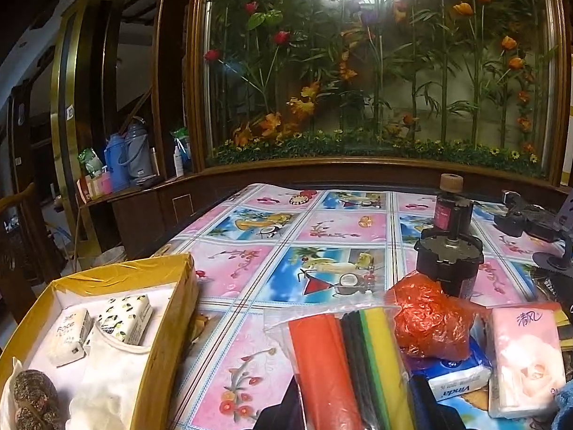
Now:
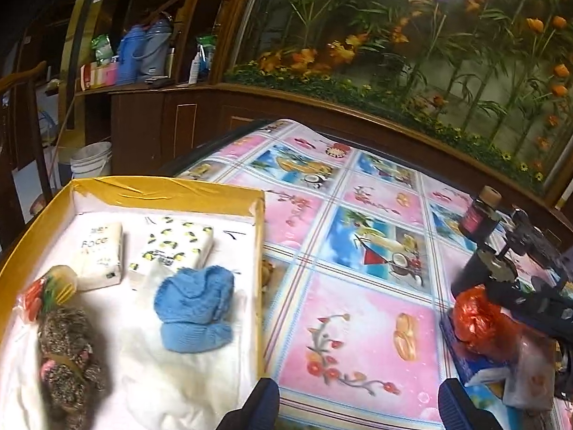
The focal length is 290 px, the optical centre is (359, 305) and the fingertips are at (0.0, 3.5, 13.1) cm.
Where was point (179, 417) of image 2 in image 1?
out of view
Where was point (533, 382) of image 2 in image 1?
[525, 376]
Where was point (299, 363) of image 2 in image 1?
[213, 403]
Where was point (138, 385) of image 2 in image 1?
[70, 424]
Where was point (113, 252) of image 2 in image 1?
[77, 331]
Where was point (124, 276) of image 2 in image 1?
[87, 351]
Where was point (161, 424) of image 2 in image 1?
out of view
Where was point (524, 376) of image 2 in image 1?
[508, 371]
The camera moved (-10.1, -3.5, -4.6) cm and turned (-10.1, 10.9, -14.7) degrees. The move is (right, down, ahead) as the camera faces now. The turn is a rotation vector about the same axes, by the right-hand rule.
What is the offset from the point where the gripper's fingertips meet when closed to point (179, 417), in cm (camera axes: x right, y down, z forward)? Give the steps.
Match in image 1: out of view, so can't triangulate
Depth by eye ≈ 12.5 cm
Right of the camera ≈ -9.7 cm
Down from the camera ≈ 6.0 cm
Offset = (right, down, depth) − fingertips = (-9.7, 6.0, 12.5) − (0.0, 3.5, 13.1) = (-9.7, 2.5, -0.6) cm
Would closing now pinch that exact spot? no
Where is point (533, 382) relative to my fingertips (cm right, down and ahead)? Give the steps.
Match in image 1: (525, 376)
Lens distortion: too large to triangulate
Depth by eye ≈ 23.1 cm
Right of the camera ≈ 16.5 cm
Down from the camera ≈ 7.2 cm
Offset = (right, down, depth) − fingertips = (16.5, 7.2, 23.1) − (0.0, 3.5, 13.1) = (16.5, 3.7, 10.0) cm
Would closing now pinch that exact spot? no
